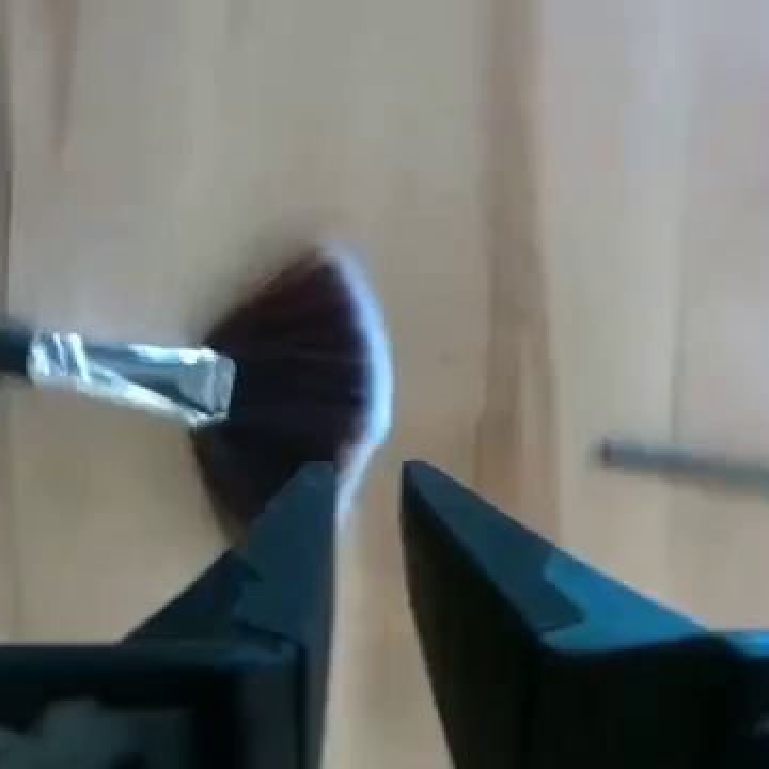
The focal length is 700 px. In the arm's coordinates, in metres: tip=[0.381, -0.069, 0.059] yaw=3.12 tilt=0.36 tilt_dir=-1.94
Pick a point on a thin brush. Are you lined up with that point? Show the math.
Thin brush: at (300, 334)
Where the gripper would land: (318, 447)
Gap right in the image ≈ -0.005 m
Gap up in the image ≈ 0.029 m
Image right, in the arm's axes = (cos(yaw), sin(yaw)) = (cos(3.12), sin(3.12)) = (-1.000, 0.022)
Image up, in the arm's axes = (-sin(yaw), cos(yaw)) = (-0.022, -1.000)
Move = gap right · image right + gap up · image up = -0.005 · (-1.000, 0.022) + 0.029 · (-0.022, -1.000) = (0.004, -0.029) m
New position = tip + move = (0.381, -0.069) + (0.004, -0.029) = (0.385, -0.098) m
Length of the move = √(0.004² + (-0.029)²) = 0.029 m
Lined up (within 0.02 m)? 0.029 ≥ 0.02, so no
